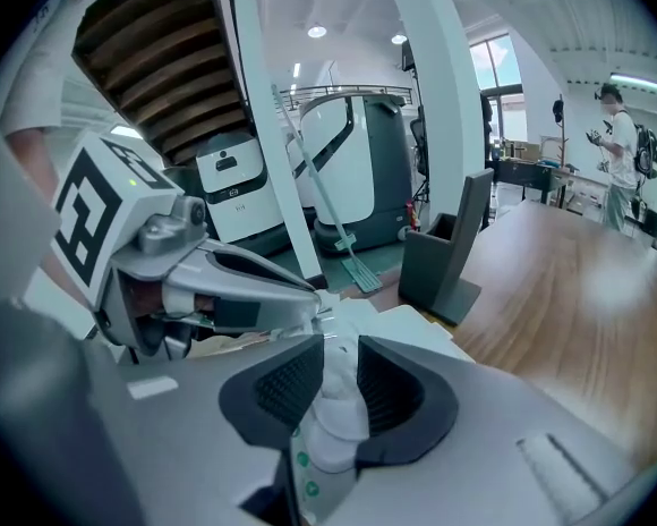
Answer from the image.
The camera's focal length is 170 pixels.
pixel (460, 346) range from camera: 5.6in.
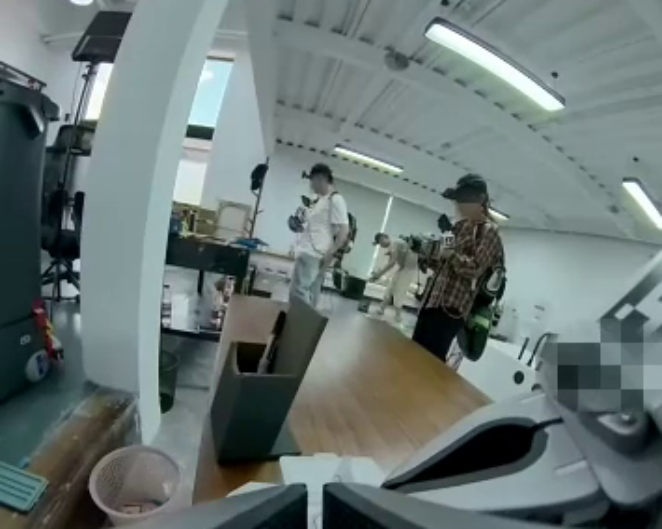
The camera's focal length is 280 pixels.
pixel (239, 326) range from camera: 24.0in.
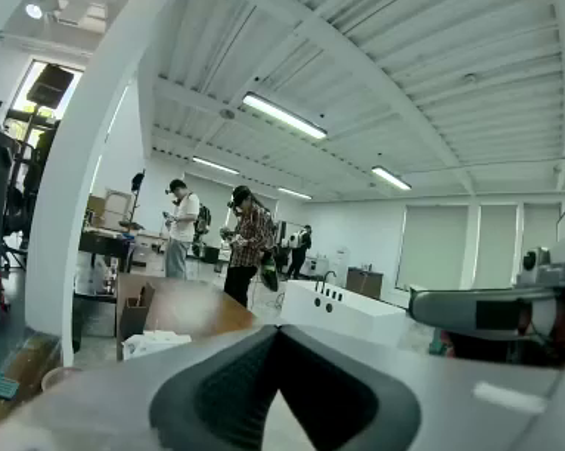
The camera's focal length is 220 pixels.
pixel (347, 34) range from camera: 58.2in.
